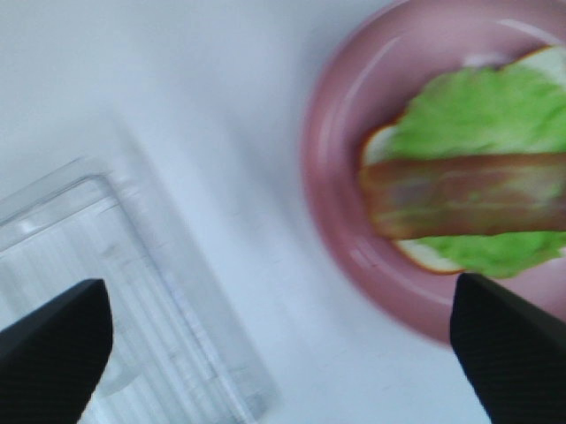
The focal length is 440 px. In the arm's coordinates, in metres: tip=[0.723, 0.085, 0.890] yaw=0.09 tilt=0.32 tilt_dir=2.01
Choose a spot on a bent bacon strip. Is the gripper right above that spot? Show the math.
Bent bacon strip: at (488, 194)
Going straight down, the gripper lands at: (303, 227)
Error right in the picture ≈ 0.097 m
Error up in the picture ≈ 0.026 m
Picture right, in the arm's axes = (cos(yaw), sin(yaw)) = (cos(0.09), sin(0.09)) = (0.996, 0.090)
Picture up, in the arm's axes = (-sin(yaw), cos(yaw)) = (-0.090, 0.996)
Move = error right * picture right + error up * picture up = 0.097 * (0.996, 0.090) + 0.026 * (-0.090, 0.996) = (0.094, 0.035) m
Goal = tip + move = (0.723, 0.085) + (0.094, 0.035) = (0.817, 0.120) m
Distance to move = sqrt(0.094^2 + 0.035^2) = 0.100 m
Lined up (within 0.02 m)? 0.100 >= 0.02, so no
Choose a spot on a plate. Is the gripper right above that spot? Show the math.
Plate: at (413, 41)
Going straight down, the gripper lands at: (303, 227)
Error right in the picture ≈ 0.061 m
Error up in the picture ≈ 0.113 m
Picture right, in the arm's axes = (cos(yaw), sin(yaw)) = (cos(0.09), sin(0.09)) = (0.996, 0.090)
Picture up, in the arm's axes = (-sin(yaw), cos(yaw)) = (-0.090, 0.996)
Move = error right * picture right + error up * picture up = 0.061 * (0.996, 0.090) + 0.113 * (-0.090, 0.996) = (0.051, 0.118) m
Goal = tip + move = (0.723, 0.085) + (0.051, 0.118) = (0.774, 0.203) m
Distance to move = sqrt(0.051^2 + 0.118^2) = 0.129 m
Lined up (within 0.02 m)? 0.129 >= 0.02, so no
